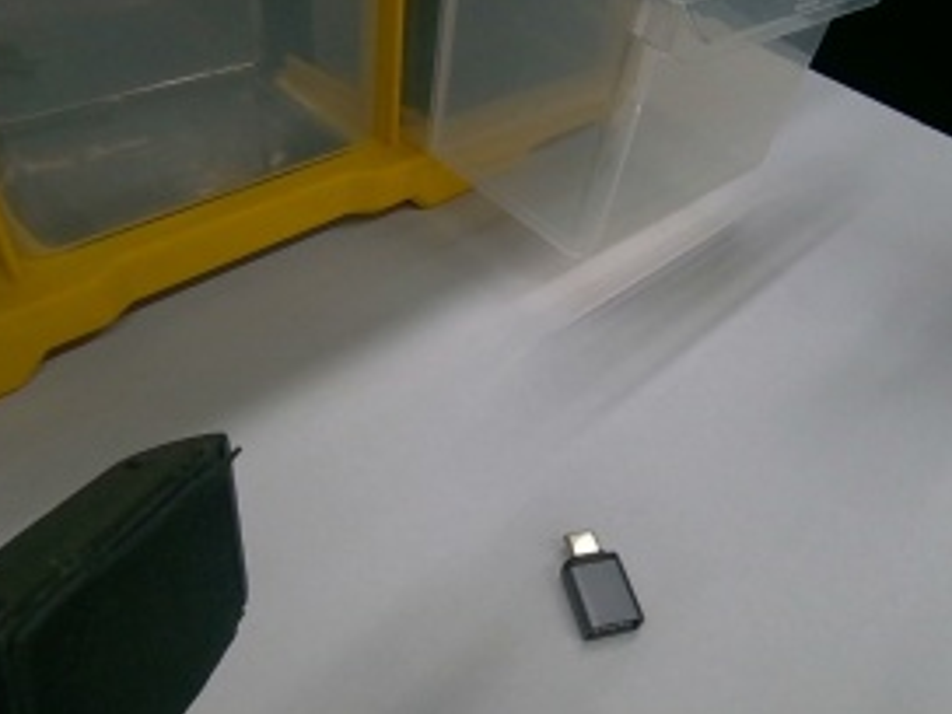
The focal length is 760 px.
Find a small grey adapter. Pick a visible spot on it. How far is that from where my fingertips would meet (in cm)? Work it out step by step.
Where the fingertips would meet: pixel (590, 463), depth ≈ 11.4 cm
Small grey adapter: pixel (600, 593), depth ≈ 17.7 cm
Forward = object depth - fingertip depth = 17.7 - 11.4 = 6.3 cm
Right of the fingertips ≈ 0.8 cm
Down from the fingertips ≈ 3.4 cm
Distance = √(forward² + right² + down²) = √(6.3² + 0.8² + 3.4²) = 7.2 cm
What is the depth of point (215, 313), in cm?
22.3
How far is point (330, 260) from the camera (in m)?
0.248
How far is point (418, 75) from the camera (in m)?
0.241
